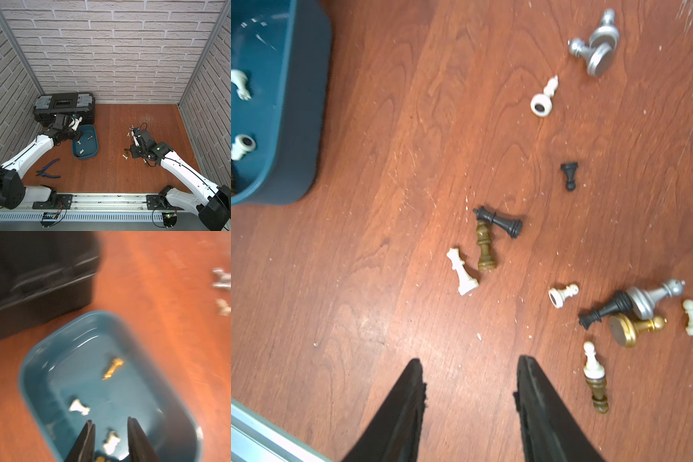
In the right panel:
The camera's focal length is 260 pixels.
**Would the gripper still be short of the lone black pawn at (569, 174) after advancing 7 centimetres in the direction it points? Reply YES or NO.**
YES

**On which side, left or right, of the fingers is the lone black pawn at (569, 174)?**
right

